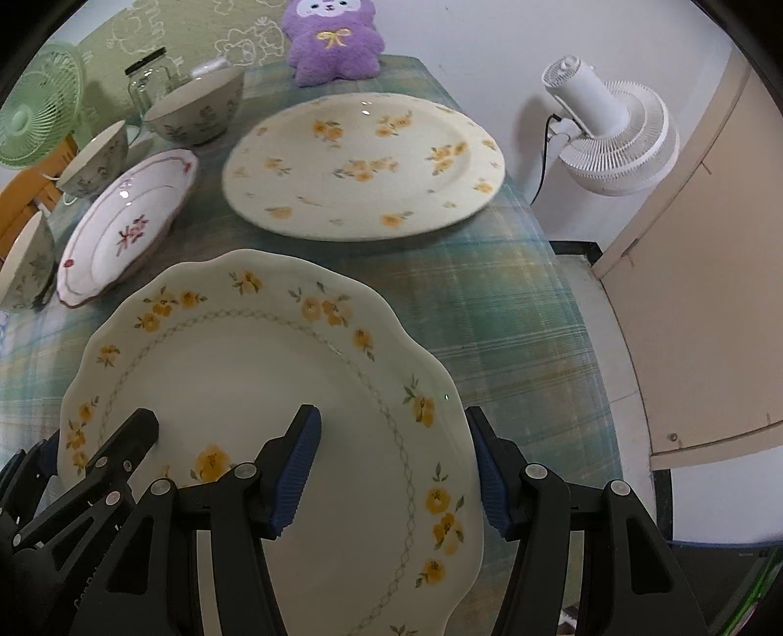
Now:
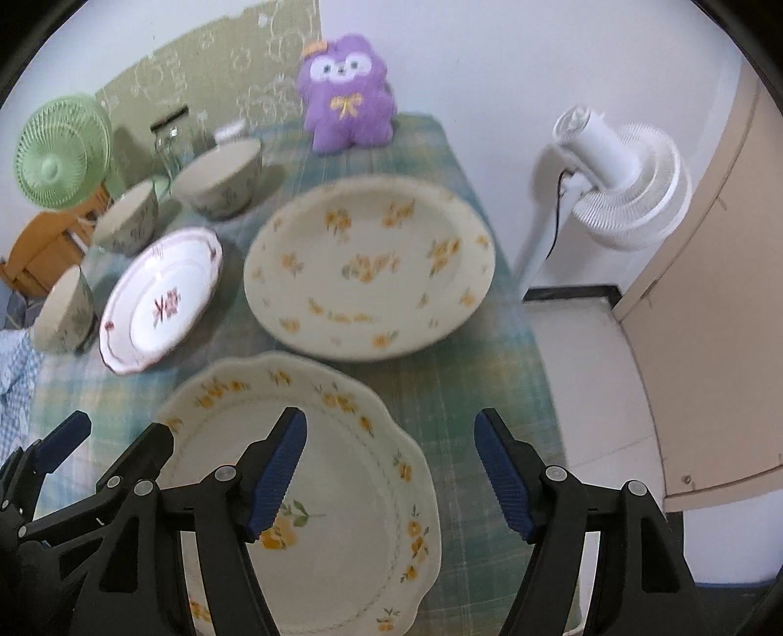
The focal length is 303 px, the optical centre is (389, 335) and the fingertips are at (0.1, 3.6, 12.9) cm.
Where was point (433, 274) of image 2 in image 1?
[437, 173]
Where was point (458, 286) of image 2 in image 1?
[469, 179]
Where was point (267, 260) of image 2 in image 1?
[251, 160]
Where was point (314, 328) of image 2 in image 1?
[309, 214]
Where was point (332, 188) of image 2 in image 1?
[320, 102]
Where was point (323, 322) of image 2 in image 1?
[319, 209]
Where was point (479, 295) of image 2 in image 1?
[494, 185]
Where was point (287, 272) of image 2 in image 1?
[274, 172]
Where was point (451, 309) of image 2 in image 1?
[466, 195]
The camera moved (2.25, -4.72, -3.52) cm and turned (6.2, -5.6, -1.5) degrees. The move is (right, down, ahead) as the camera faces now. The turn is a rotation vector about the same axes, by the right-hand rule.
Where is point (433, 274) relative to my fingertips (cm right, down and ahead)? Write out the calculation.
Same point in image 1: (437, 173)
Lens distortion: too large to triangulate
Estimated depth ≈ 24.2 cm
Right of the camera ≈ 3.7 cm
Down from the camera ≈ -5.0 cm
From the fingertips = (right, down, depth) - fingertips = (3.7, -5.0, 24.2) - (0.1, 3.6, 12.9) = (3.6, -8.6, 11.3) cm
If I closed now, would that point be between the fingertips? no
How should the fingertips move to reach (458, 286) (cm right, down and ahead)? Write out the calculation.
Same point in image 1: (469, 179)
Lens distortion: too large to triangulate
Estimated depth ≈ 20.8 cm
Right of the camera ≈ 4.9 cm
Down from the camera ≈ -3.5 cm
From the fingertips = (right, down, depth) - fingertips = (4.9, -3.5, 20.8) - (0.1, 3.6, 12.9) = (4.8, -7.1, 7.9) cm
If I closed now, would that point be between the fingertips? no
